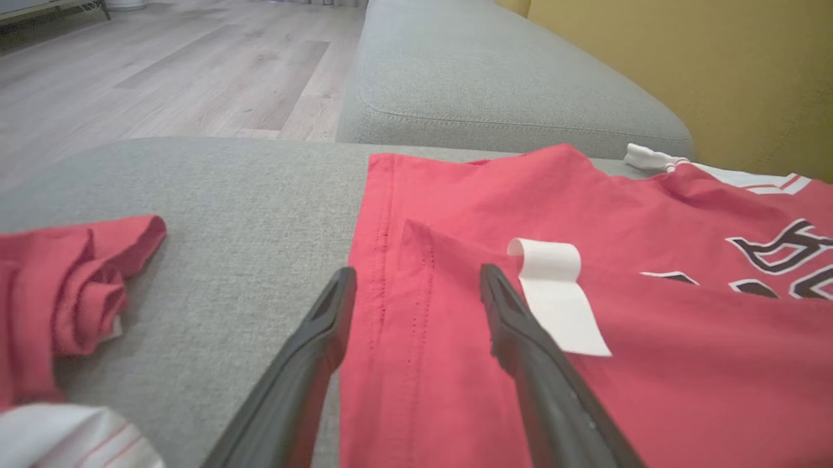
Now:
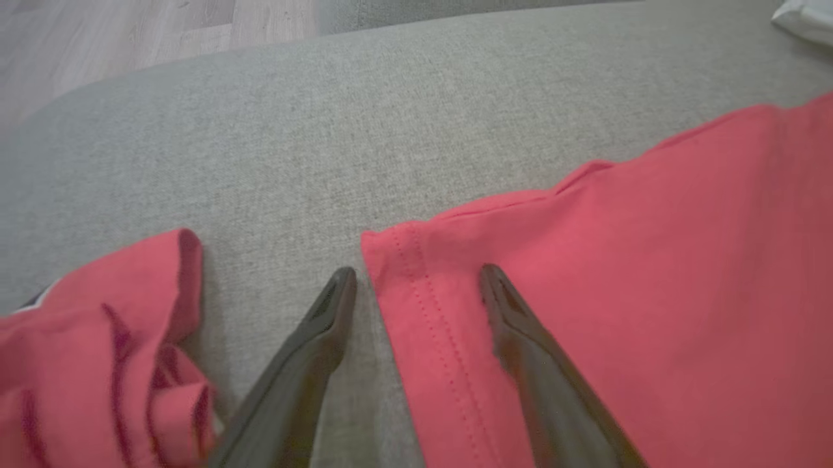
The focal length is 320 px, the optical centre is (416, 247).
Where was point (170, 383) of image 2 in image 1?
[103, 281]
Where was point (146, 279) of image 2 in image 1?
[120, 232]
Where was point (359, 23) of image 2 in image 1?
[359, 143]
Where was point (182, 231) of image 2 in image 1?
[155, 217]
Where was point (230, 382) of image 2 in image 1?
[139, 309]
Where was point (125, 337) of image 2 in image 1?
[91, 251]
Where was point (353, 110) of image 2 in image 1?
[306, 180]
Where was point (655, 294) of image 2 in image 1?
[440, 305]
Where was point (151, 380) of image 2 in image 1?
[92, 274]
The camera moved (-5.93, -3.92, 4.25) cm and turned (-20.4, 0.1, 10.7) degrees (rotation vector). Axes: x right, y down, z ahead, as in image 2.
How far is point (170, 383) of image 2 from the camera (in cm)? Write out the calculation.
In image 1: (103, 281)
Lens distortion: too large to triangulate
Depth by eye ~ 7.5 cm
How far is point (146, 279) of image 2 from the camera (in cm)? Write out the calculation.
In image 1: (120, 232)
Lens distortion: too large to triangulate
Depth by eye ~ 8.9 cm
